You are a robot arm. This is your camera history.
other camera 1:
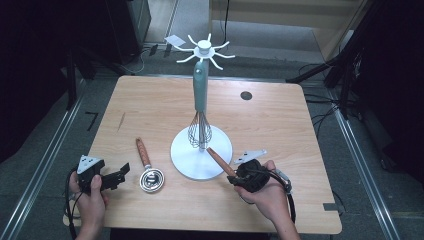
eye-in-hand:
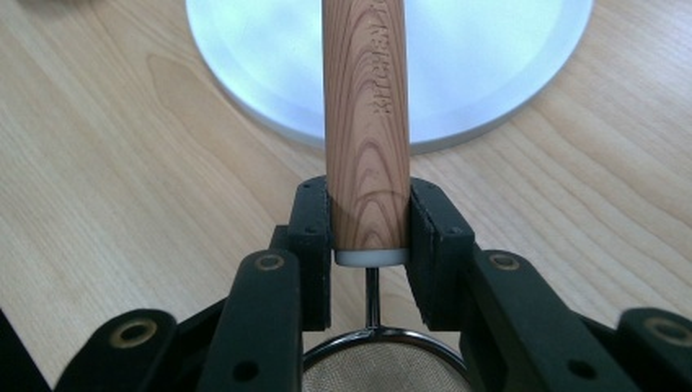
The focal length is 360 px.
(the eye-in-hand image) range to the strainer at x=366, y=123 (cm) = 9
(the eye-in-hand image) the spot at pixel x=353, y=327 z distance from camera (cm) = 15
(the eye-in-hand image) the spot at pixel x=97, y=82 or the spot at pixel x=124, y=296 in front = spot at pixel x=124, y=296
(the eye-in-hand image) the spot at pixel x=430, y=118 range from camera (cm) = 16
